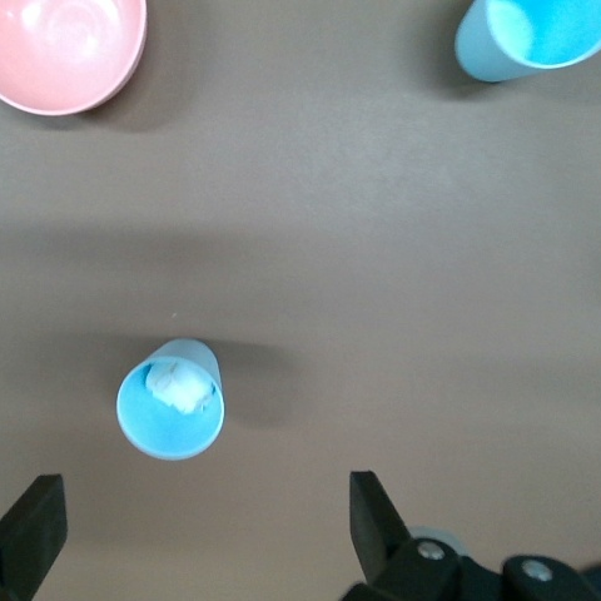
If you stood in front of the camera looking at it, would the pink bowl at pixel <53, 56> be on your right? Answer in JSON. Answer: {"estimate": "yes"}
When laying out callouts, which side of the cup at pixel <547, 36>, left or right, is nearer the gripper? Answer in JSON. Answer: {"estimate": "left"}
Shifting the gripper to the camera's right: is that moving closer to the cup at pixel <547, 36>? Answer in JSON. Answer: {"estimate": "yes"}
